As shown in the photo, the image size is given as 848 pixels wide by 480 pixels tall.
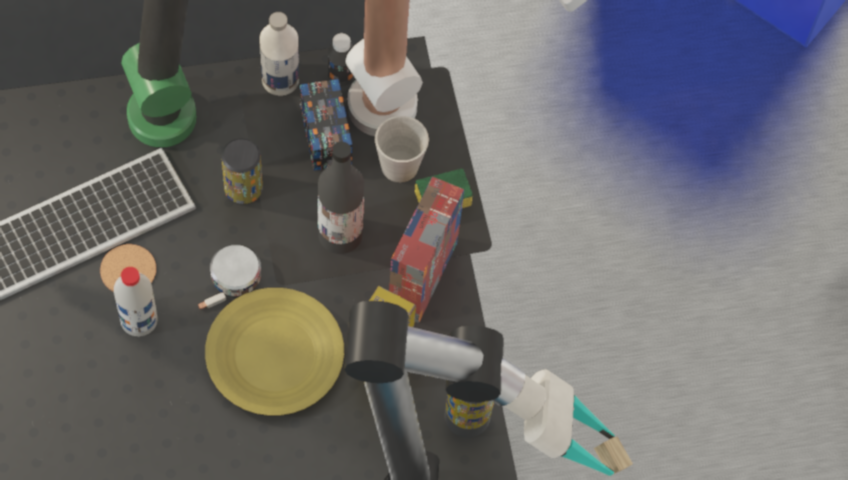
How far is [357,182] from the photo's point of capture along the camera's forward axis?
320.9 cm

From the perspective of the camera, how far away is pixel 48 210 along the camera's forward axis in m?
3.375

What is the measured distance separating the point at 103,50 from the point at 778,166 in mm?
1574

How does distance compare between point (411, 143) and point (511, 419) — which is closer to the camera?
point (411, 143)

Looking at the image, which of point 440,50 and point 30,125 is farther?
point 440,50

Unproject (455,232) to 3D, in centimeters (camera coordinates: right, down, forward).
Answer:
(5.3, -1.3, 332.5)

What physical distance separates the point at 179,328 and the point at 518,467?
108.7 centimetres

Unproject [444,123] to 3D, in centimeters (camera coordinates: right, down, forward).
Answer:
(3.7, -20.8, 350.6)

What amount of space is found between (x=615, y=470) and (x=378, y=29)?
0.832m

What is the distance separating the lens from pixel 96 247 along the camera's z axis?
335.1cm

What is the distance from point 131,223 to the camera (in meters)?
3.371

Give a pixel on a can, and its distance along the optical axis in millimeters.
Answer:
[235,270], 3321 millimeters

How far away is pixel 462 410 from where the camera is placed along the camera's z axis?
3.143 metres

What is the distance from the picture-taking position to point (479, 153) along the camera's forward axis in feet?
14.686

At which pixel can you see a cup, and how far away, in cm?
[401,147], 346.4 cm

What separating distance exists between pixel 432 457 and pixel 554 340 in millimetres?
1216

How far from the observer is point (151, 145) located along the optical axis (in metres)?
3.453

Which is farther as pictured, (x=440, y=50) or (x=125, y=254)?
(x=440, y=50)

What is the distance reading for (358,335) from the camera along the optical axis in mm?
2589
